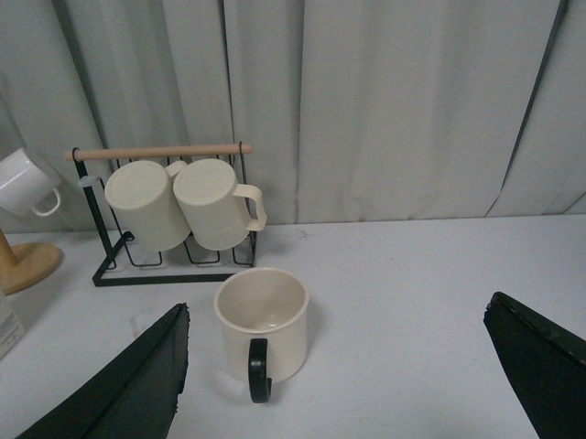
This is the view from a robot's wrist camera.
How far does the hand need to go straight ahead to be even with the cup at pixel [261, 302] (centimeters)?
Approximately 24.7 centimeters.
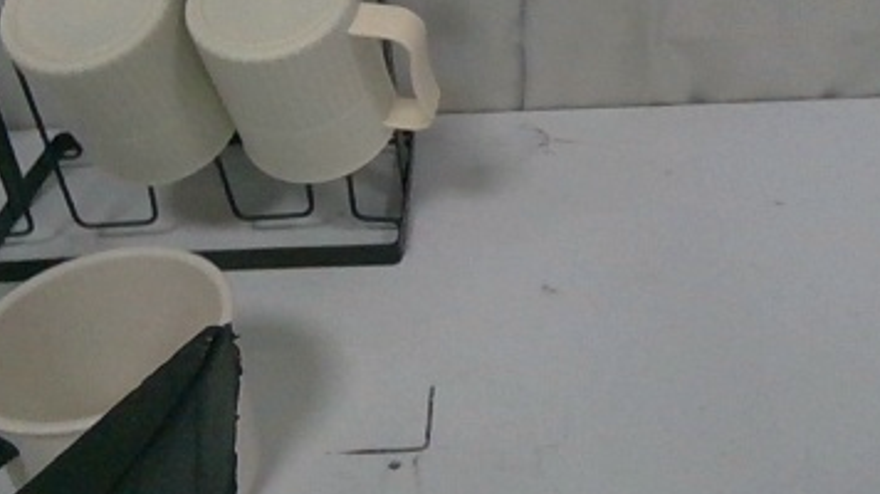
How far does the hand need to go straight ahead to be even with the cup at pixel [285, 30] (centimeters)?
Approximately 29.8 centimeters.
